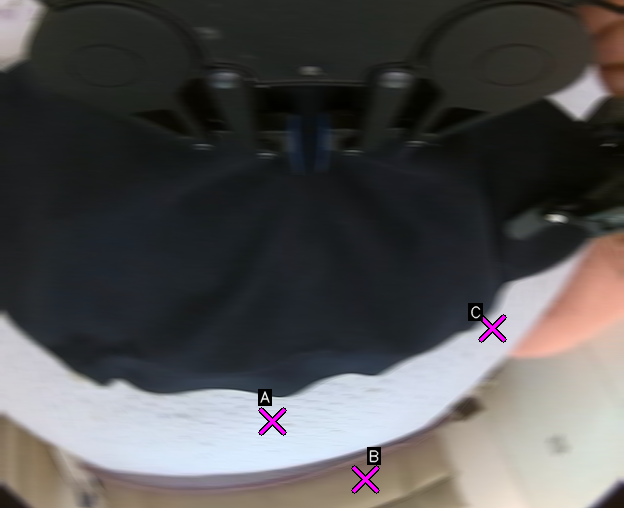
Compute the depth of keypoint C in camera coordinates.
0.545 m.

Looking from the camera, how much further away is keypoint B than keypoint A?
0.524 m.

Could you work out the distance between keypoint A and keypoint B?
1.055 m.

